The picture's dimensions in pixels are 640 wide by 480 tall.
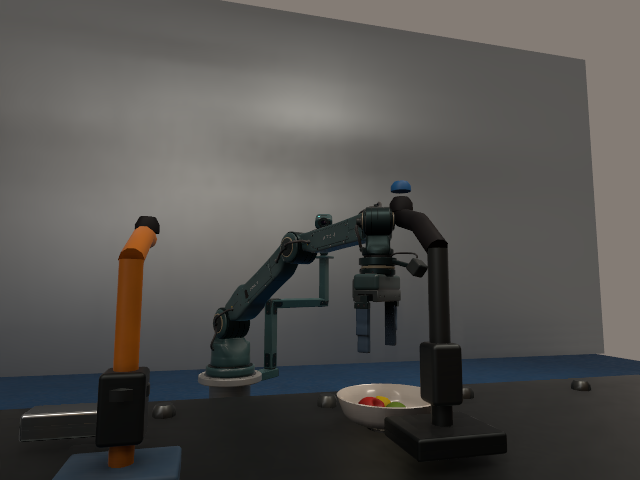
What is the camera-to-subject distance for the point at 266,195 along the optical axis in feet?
23.180

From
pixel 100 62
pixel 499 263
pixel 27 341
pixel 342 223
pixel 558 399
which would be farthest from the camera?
pixel 499 263

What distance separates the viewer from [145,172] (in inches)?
261.33

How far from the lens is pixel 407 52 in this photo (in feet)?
26.239

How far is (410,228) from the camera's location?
76.5cm

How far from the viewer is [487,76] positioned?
8.381 meters

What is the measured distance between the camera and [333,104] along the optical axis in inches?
296.24

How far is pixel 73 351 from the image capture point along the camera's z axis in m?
6.145

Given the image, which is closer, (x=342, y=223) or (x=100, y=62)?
(x=342, y=223)

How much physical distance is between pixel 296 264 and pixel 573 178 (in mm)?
9100

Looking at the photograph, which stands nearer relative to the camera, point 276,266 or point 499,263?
point 276,266

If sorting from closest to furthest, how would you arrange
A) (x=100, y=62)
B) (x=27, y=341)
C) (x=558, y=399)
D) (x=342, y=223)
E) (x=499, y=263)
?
(x=342, y=223) < (x=558, y=399) < (x=27, y=341) < (x=100, y=62) < (x=499, y=263)

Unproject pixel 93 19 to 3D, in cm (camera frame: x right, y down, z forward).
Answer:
(-338.5, -329.5, 668.4)

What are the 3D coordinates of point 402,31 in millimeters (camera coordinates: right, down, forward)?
(1479, -3737, 8018)

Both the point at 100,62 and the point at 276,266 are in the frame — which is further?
the point at 100,62

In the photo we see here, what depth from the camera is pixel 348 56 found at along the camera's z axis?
302.82 inches

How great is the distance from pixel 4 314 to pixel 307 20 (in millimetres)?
6386

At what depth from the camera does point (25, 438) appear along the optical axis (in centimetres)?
65.5

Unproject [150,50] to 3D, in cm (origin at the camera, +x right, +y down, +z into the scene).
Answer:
(-259.5, -290.1, 684.8)

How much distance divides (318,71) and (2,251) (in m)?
5.417

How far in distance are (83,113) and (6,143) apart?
3.549 feet

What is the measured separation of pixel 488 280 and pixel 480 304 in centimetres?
45.6

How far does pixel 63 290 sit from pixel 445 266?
21.956 ft
